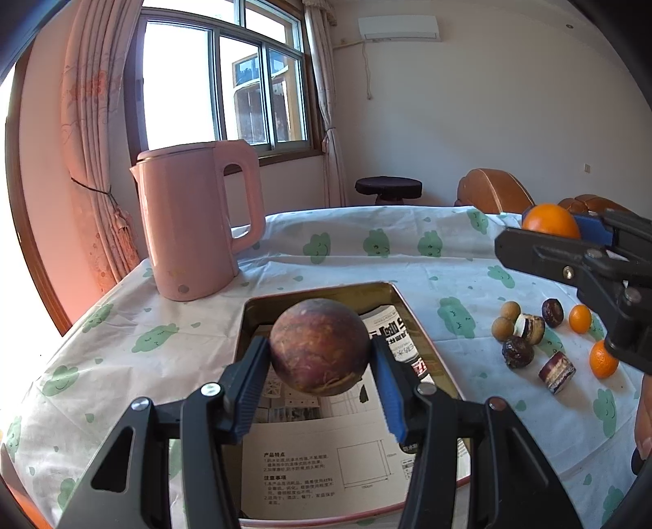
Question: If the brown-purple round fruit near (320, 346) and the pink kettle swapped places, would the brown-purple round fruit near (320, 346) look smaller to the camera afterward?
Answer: Yes

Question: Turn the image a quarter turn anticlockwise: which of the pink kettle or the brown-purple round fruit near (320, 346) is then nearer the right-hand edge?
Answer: The brown-purple round fruit

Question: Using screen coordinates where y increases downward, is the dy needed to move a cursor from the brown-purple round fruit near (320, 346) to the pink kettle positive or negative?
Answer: Negative

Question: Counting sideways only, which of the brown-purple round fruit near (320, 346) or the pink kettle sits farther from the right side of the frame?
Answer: The pink kettle

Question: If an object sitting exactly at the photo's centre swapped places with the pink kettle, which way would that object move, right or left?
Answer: Left

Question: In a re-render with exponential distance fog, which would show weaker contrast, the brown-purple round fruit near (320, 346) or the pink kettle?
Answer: The pink kettle

